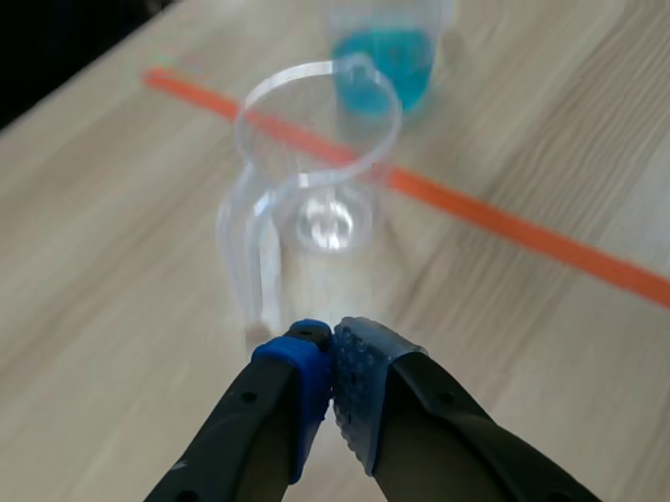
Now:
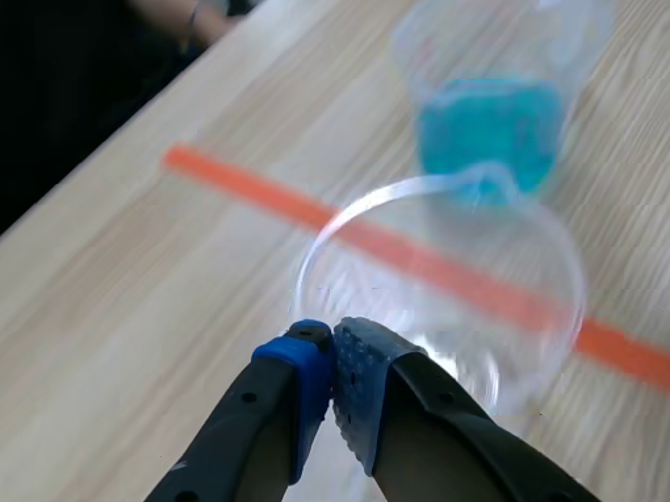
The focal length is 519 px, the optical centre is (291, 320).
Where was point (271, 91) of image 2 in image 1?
[231, 32]
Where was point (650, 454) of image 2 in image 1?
[458, 255]
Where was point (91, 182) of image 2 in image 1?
[83, 91]
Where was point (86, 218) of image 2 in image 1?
[79, 117]
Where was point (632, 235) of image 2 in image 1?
[471, 135]
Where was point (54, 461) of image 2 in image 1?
[55, 273]
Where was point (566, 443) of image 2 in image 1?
[410, 252]
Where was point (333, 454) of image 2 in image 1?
[258, 260]
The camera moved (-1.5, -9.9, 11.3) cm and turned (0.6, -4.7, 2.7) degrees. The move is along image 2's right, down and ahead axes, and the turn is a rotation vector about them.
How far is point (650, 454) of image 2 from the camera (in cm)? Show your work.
Match in image 1: (458, 255)
Lens distortion: small
Without the rotation = (458, 255) rotated by (-0.6, 4.7, -2.7) degrees = (503, 250)
Parallax in y = 250 - 454 = -204 px
Pixels from centre = 250 - 320 = -70 px
Depth = (focal length · move down - pixels from centre · move ahead) / parallax = (519 · (-9.9) - (-70) · 11.3) / (-204) = (-5138.1 - (-791)) / (-204) = -4347.1 / (-204) = 21.3 cm
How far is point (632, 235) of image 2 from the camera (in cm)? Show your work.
Match in image 1: (471, 135)
Lens distortion: small
Without the rotation = (471, 135) rotated by (-0.6, 4.7, -2.7) degrees = (510, 126)
Parallax in x = 510 - 632 = -122 px
Pixels from centre = 510 - 291 = 219 px
Depth = (focal length · move right - pixels from centre · move ahead) / parallax = (519 · (-1.5) - 219 · 11.3) / (-122) = (-778.5 - 2474.7) / (-122) = -3253.2 / (-122) = 26.7 cm
